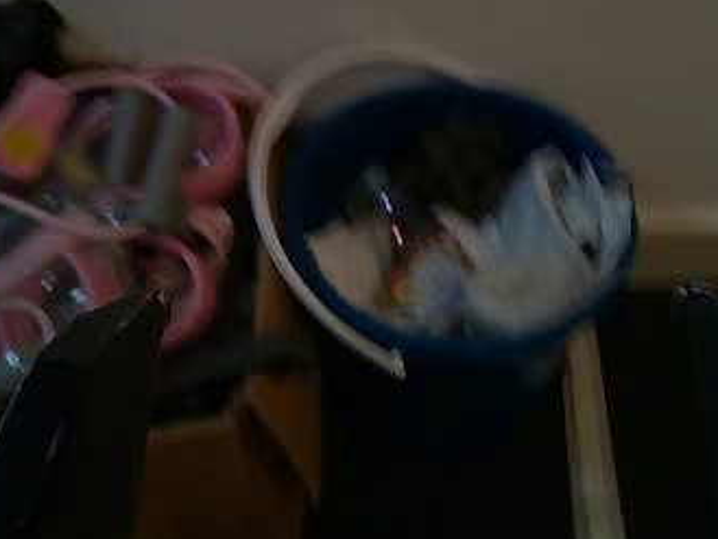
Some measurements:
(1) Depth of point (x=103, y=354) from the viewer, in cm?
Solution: 9.1
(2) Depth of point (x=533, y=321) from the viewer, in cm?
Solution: 69.9
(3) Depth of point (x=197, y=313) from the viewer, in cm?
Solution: 68.9
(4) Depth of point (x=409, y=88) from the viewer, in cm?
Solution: 80.7
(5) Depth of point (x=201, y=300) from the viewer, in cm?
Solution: 69.2
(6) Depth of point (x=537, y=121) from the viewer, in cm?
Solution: 81.1
